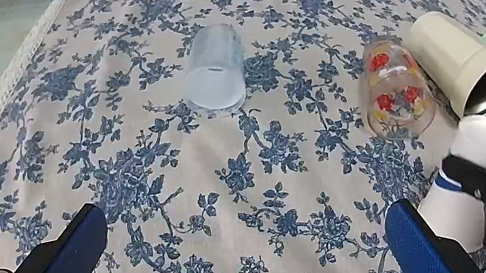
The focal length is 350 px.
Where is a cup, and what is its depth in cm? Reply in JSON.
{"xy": [214, 81], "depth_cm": 31.6}
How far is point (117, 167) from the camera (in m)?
0.281
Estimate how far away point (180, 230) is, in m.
0.242
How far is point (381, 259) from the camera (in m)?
0.225
